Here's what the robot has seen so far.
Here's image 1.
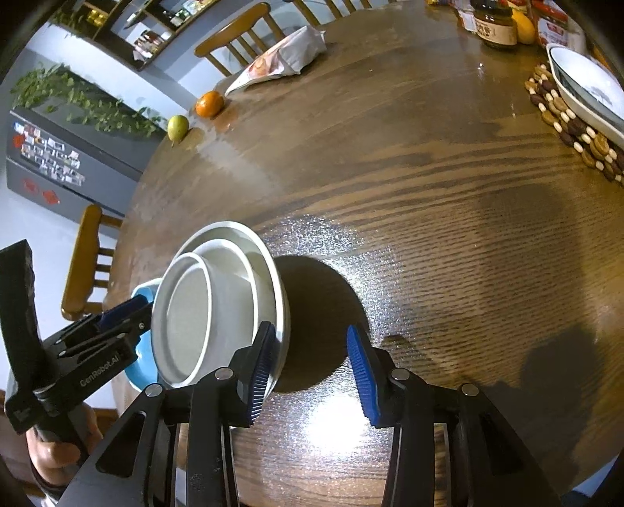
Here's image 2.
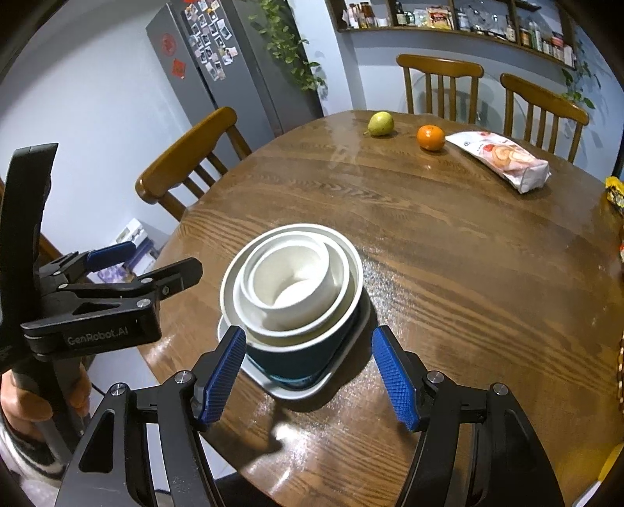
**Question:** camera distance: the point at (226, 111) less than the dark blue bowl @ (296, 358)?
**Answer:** Nope.

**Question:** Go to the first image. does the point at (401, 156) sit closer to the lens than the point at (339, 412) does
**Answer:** Nope.

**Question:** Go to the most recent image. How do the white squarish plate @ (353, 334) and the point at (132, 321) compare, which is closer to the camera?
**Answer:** point at (132, 321)

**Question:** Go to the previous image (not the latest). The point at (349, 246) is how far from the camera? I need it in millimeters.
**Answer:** 166

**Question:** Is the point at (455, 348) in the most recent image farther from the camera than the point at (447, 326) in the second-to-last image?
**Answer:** Yep.

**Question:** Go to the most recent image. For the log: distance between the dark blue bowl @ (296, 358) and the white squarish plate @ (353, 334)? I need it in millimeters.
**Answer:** 65

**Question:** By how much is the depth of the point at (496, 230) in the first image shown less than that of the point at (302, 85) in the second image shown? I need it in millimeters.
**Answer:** 1012

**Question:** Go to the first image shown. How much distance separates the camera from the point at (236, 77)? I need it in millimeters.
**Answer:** 438

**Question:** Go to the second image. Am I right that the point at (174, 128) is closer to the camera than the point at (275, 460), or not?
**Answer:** Nope.

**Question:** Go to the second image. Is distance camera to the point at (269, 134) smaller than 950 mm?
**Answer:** Nope.

